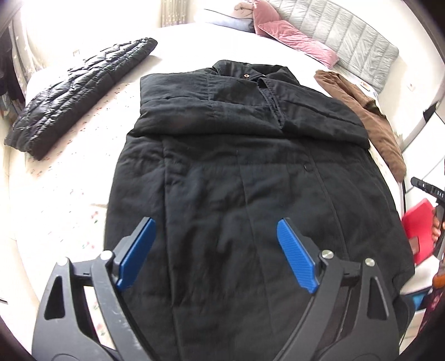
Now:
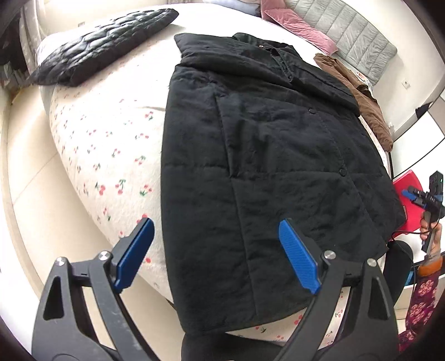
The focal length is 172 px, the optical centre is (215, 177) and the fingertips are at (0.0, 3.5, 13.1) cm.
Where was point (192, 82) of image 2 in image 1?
[139, 164]
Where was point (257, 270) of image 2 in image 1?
out of view
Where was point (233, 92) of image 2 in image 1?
[195, 166]
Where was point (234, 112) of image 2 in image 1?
[184, 214]
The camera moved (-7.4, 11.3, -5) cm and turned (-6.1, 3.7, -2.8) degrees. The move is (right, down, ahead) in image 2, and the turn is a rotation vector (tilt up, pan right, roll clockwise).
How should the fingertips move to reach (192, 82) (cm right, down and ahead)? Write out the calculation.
In image 1: (139, 164)
Lens distortion: significant, but it mostly cancels in the depth
Without the rotation = (139, 164) rotated by (6.1, -3.7, 2.8) degrees = (125, 140)
Disparity in x = 125 - 192 = -67 px
Pixels from centre = 125 - 215 = -90 px
Depth = (focal length * move right - pixels from centre * move ahead) / disparity = (172 * (-7.4) - (-90) * (-5)) / (-67) = (-1272.8 - 450) / (-67) = -1722.8 / (-67) = 25.7 cm
Right of the camera ≈ -4.0 cm
Down from the camera ≈ -16.1 cm
From the fingertips = (right, down, depth) - fingertips = (-4.0, -16.1, 25.7) - (0.0, 3.5, 13.1) = (-4.0, -19.6, 12.6) cm
Between the fingers? no
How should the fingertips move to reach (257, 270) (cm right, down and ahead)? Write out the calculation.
In image 1: out of view, so can't triangulate
Estimated depth ≈ 15.2 cm
Right of the camera ≈ 4.3 cm
Down from the camera ≈ 9.4 cm
From the fingertips = (right, down, depth) - fingertips = (4.3, 9.4, 15.2) - (0.0, 3.5, 13.1) = (4.3, 5.9, 2.1) cm
Between the fingers? no
